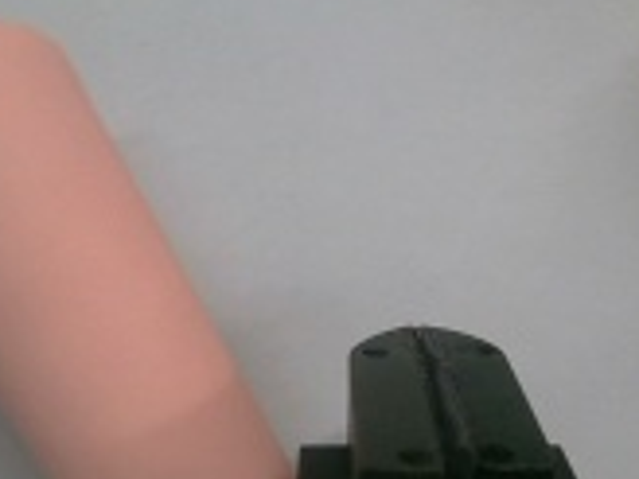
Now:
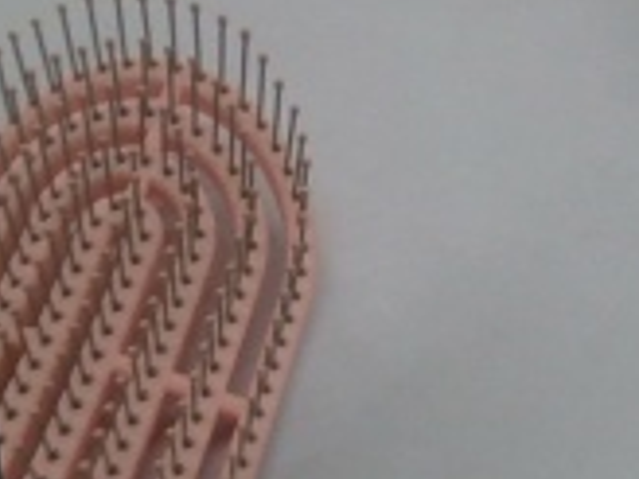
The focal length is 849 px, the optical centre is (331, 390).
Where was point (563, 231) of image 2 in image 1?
out of view
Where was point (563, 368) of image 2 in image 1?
out of view
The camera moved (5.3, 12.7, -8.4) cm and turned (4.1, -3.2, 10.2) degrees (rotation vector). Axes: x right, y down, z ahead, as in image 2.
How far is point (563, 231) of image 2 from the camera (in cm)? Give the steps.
Same point in image 1: out of view, so can't triangulate
Depth by eye ≈ 18.2 cm
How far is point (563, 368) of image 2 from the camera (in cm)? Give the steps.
Same point in image 1: out of view, so can't triangulate
Depth by eye ≈ 17.0 cm
